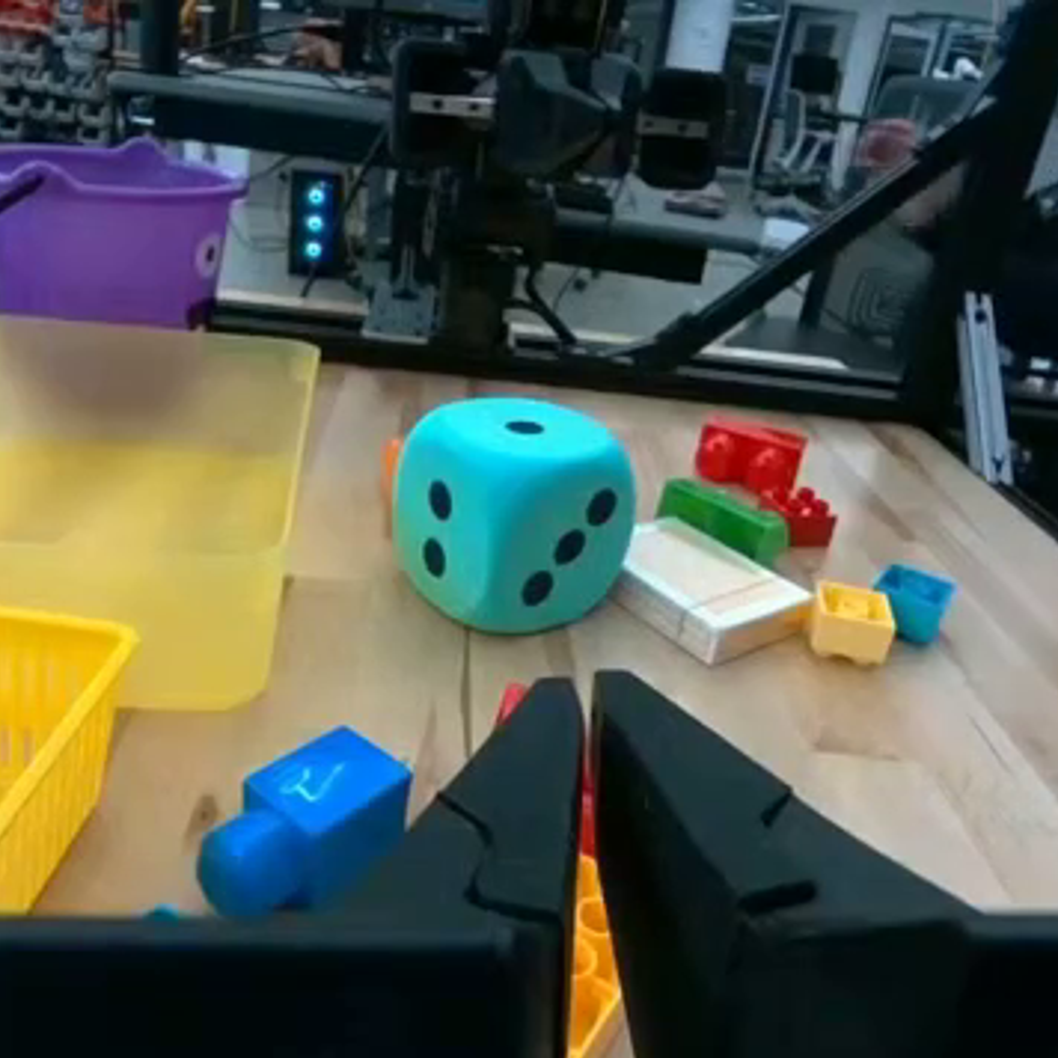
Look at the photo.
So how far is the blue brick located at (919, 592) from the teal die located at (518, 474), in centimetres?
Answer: 21.4
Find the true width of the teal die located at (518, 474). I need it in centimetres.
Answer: 10.5
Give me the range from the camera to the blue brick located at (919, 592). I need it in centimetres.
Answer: 45.4
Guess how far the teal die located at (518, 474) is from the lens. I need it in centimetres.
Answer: 37.3
